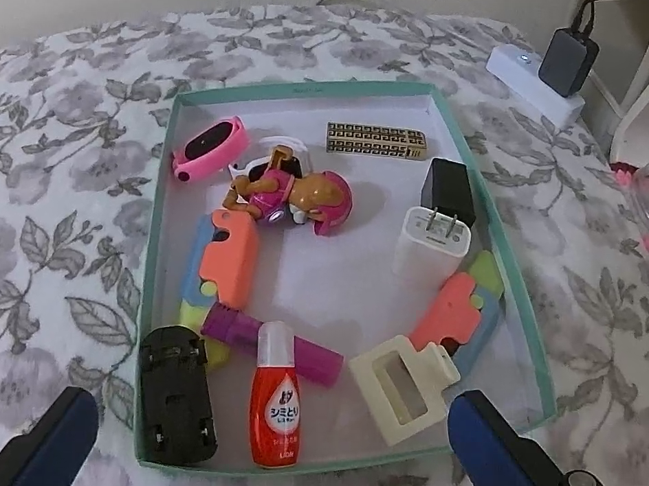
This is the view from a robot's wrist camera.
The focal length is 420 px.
In reality, the red bottle is 2.4 cm wide.
Between the pink watch and the red bottle, the lens is nearest to the red bottle.
